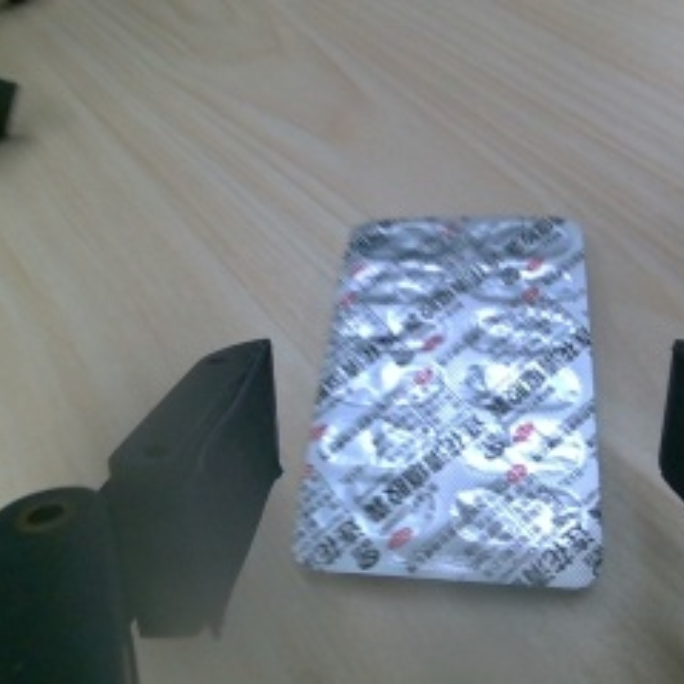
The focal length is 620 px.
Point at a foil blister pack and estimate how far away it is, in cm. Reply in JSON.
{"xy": [451, 494], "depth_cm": 12.5}
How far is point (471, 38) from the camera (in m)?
0.21
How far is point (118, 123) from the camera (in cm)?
21.8
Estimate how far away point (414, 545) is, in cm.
12.1
